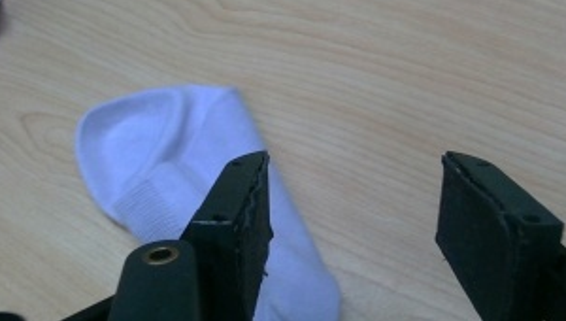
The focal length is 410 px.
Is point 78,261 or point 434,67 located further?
point 434,67

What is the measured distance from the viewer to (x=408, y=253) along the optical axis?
0.159 metres

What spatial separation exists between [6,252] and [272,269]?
11.3 cm

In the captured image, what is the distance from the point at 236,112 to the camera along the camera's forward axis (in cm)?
20.3

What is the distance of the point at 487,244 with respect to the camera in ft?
0.248

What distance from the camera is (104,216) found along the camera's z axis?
18.6 centimetres

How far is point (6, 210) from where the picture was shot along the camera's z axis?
0.193 meters

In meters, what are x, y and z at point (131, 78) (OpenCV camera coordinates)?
(-0.082, -0.045, 0.232)

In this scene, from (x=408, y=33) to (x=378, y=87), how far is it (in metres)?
0.046

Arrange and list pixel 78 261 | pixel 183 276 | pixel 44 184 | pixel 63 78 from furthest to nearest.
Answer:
pixel 63 78, pixel 44 184, pixel 78 261, pixel 183 276

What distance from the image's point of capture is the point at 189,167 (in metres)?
0.191

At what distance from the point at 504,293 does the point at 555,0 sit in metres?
0.234

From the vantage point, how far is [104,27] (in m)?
0.259

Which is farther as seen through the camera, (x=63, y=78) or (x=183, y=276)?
(x=63, y=78)

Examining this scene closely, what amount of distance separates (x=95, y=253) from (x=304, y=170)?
0.308ft

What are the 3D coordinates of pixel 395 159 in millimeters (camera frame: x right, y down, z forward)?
(51, 0, 183)

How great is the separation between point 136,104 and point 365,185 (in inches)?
4.72

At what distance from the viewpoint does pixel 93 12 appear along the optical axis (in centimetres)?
26.8

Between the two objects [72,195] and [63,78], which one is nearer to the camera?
[72,195]

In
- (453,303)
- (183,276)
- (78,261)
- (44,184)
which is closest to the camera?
(183,276)

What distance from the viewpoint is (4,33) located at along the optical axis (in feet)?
0.873

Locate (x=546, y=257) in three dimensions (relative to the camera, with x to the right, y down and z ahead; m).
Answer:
(0.045, 0.017, 0.066)
